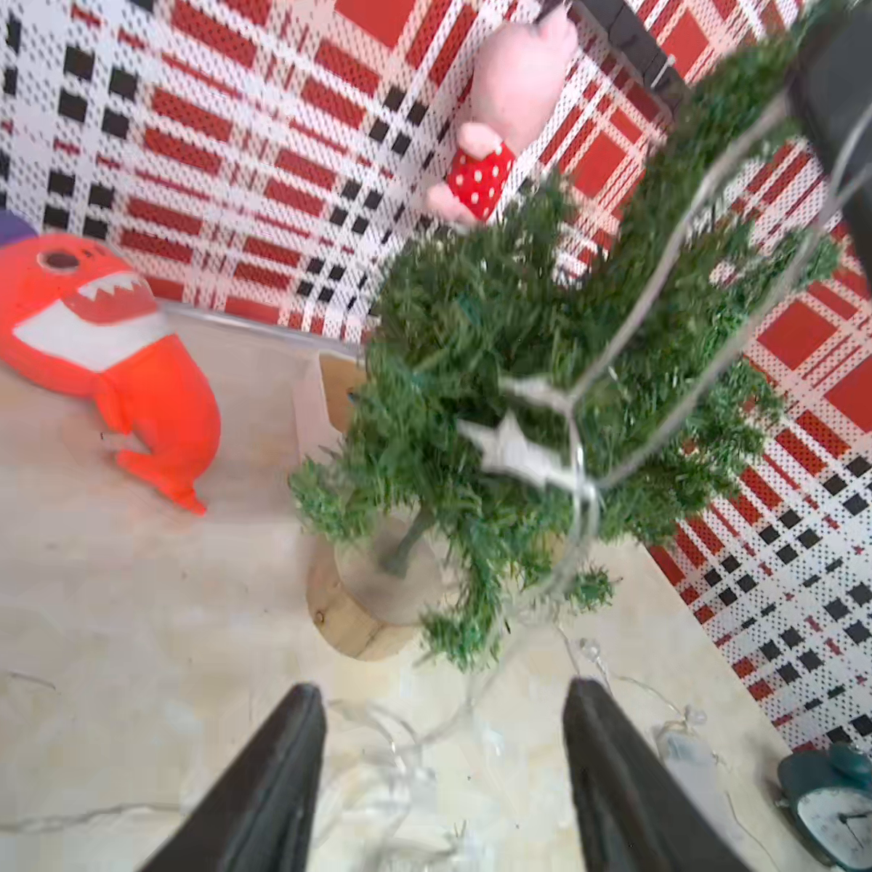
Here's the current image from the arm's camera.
Q1. The tree at column 481, row 310 - right of the hand or not?
A1. yes

Q2. How far does the orange shark plush at column 69, row 319 sit to either side of the jaws? (in m) Reply in plain English.
A2. The off-center distance of the orange shark plush at column 69, row 319 from the gripper centerline is 0.248 m left.

Q3. How much reach is still needed along the approach axis to get level with the tree at column 481, row 310? (in m) Reply in plain English.
A3. To be level with the tree at column 481, row 310, the gripper must still advance 0.161 m.

Q4. Is the orange shark plush at column 69, row 319 still farther away than 0.15 m along the line the tool tip is pointing?
A4. yes

Q5. In the end effector frame, what up/down move lines me up with the orange shark plush at column 69, row 319? (in m) Reply in plain English.
A5. For the arm to point straight at the orange shark plush at column 69, row 319, its up/down shift in the gripper's own frame is 0.003 m up.

